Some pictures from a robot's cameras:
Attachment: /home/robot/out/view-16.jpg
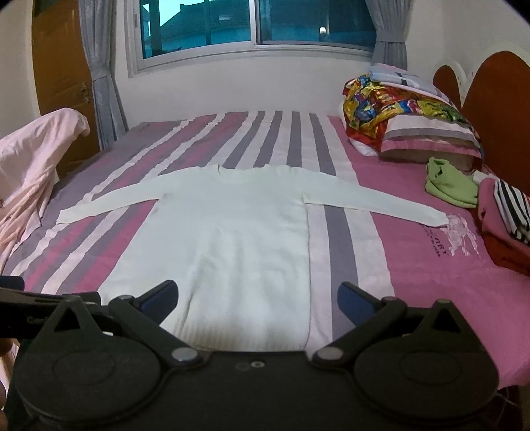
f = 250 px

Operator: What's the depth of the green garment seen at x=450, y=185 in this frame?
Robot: Approx. 0.566 meters.
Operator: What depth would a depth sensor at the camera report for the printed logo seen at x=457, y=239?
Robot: Approx. 0.449 meters.
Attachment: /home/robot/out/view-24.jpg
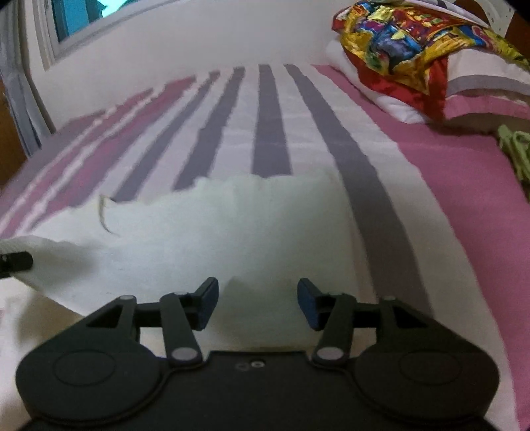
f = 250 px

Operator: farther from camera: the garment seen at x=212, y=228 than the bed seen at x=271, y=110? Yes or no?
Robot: No.
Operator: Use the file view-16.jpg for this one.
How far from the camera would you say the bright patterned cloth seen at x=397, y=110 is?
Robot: Approx. 0.669 meters.
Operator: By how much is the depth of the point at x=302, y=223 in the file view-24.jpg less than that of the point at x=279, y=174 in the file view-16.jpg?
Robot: 0.469 meters.
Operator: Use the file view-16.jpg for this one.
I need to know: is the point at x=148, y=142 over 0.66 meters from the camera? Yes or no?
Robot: Yes.
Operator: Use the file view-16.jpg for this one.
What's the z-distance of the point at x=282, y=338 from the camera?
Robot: Approx. 0.309 meters.
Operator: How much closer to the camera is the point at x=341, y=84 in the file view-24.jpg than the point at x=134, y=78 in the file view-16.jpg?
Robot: 0.746 meters.
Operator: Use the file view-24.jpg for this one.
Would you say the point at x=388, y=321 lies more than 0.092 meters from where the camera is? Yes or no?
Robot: No.
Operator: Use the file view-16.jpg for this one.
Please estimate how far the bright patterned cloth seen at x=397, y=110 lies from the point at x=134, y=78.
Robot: Approx. 1.619 meters.
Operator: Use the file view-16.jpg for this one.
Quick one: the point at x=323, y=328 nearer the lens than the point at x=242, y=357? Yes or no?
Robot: No.
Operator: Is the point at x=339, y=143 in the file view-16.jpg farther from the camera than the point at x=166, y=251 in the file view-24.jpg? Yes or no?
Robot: Yes.
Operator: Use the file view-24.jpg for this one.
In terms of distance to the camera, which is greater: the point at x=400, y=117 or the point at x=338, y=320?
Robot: The point at x=400, y=117.
